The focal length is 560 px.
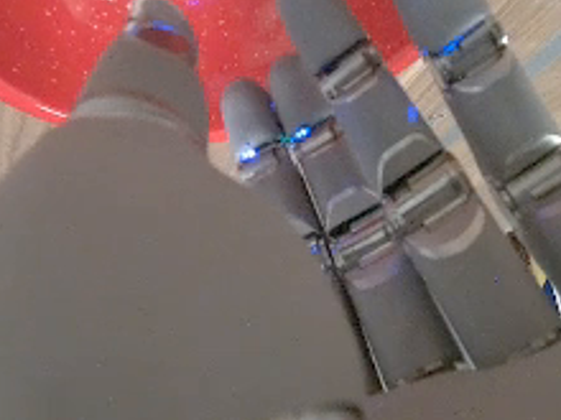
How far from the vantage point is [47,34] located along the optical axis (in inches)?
8.08

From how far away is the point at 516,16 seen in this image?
0.959ft

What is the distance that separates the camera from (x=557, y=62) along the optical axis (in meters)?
0.34

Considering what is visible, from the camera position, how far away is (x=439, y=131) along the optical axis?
40.5 centimetres

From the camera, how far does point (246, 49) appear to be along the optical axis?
9.37 inches
